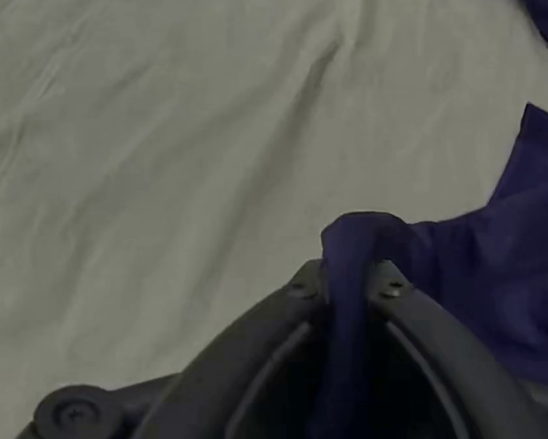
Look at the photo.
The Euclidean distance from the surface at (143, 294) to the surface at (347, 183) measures 5.7 inches.
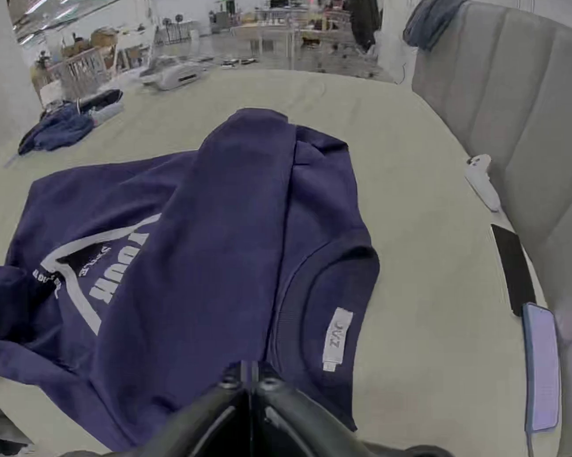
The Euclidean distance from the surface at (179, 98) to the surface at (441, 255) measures 28.9 inches.
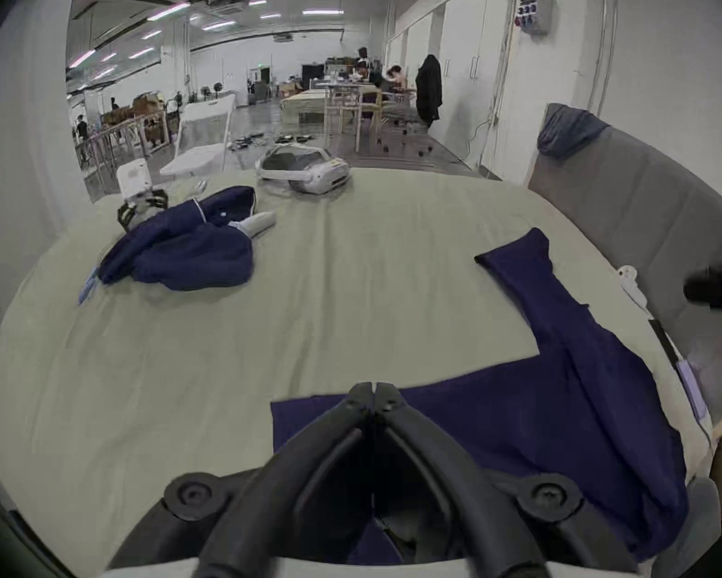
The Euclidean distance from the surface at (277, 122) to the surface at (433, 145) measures 113.7 inches.
